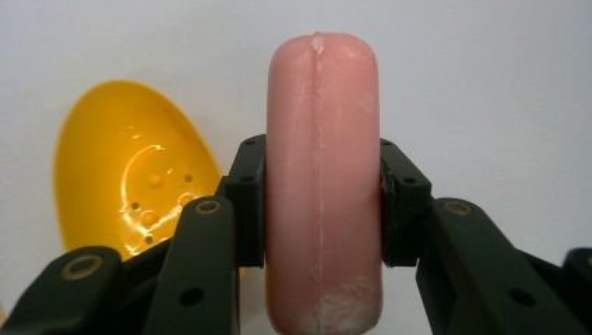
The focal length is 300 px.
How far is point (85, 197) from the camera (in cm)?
14.5
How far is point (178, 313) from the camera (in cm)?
4.8
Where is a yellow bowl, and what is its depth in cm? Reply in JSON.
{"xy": [124, 175], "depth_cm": 16.3}
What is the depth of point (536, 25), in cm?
24.8
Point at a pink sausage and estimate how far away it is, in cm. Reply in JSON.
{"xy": [321, 189], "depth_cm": 8.0}
